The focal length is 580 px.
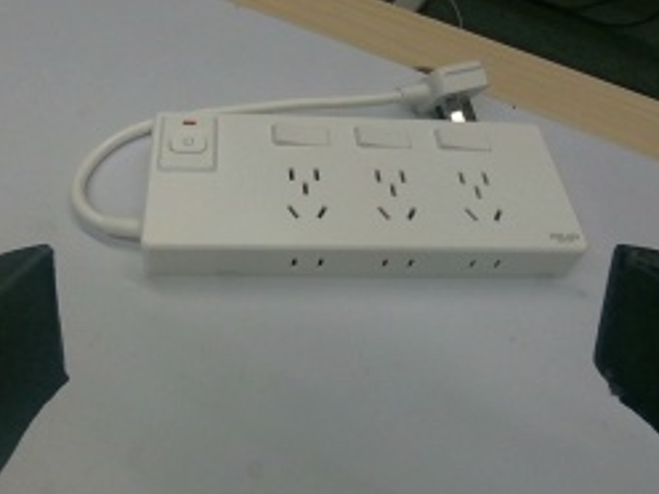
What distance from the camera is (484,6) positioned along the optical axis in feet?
5.318

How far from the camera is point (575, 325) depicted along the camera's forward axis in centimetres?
29.4

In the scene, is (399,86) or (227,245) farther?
(399,86)

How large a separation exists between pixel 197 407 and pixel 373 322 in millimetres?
90

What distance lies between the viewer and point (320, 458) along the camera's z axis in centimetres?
23.7

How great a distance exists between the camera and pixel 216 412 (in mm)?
239

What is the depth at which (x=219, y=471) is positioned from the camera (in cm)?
22.7

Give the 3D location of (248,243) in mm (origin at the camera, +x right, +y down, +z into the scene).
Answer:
(-37, -2, 260)

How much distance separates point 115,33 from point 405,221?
23.3cm

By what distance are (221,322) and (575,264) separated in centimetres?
18.6

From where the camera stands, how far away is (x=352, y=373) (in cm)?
26.0

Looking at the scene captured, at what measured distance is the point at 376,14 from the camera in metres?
0.454

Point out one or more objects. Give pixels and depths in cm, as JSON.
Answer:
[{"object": "plug", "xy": [445, 86], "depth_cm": 33.0}, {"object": "power strip", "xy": [357, 195], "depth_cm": 28.6}]

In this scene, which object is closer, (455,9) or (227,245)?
(227,245)

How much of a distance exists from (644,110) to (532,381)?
10.42 inches

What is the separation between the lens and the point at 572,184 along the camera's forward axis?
34.9cm

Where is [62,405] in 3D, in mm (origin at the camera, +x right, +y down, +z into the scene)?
(-110, 65, 229)

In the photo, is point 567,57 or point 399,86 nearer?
point 399,86
